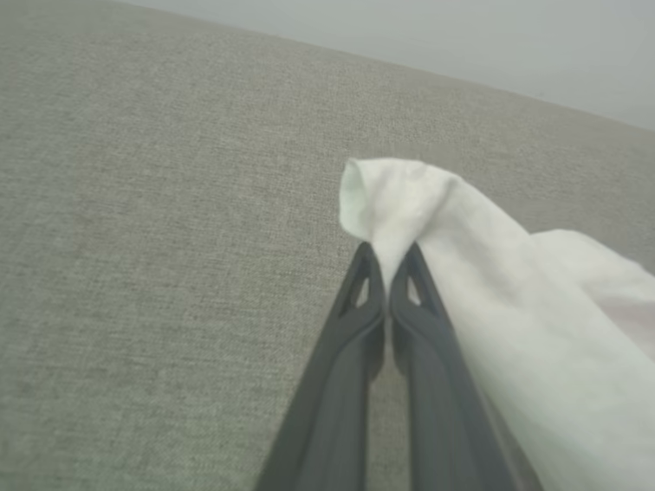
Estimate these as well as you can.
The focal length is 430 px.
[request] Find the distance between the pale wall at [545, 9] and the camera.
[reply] Looks like 46.7 centimeters.
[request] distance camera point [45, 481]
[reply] Estimated at 12.6 centimeters.
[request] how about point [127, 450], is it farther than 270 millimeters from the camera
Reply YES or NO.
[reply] NO
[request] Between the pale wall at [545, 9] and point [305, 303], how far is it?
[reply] 51.1 centimeters
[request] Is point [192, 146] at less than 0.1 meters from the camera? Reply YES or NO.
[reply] NO
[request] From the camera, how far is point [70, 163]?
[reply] I'd estimate 20.3 centimeters.
